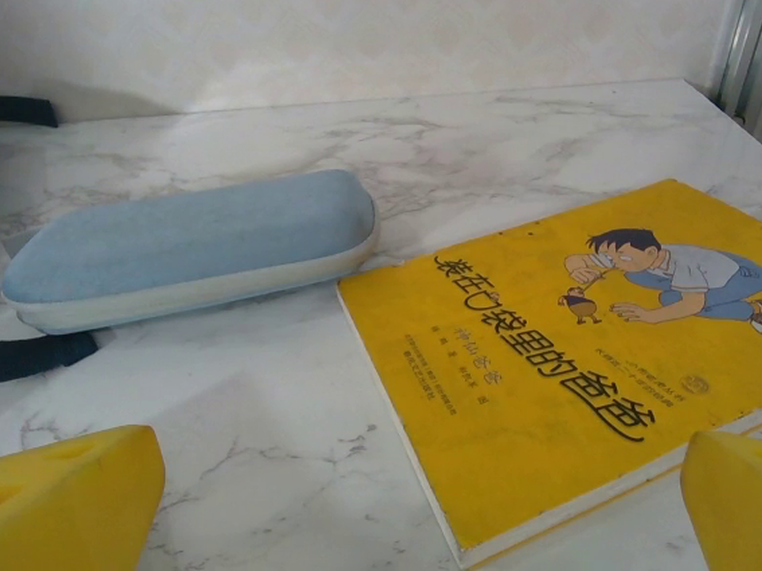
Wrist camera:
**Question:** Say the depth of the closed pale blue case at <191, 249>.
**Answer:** 240 millimetres

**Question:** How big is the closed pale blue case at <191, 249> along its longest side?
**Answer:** 171 millimetres

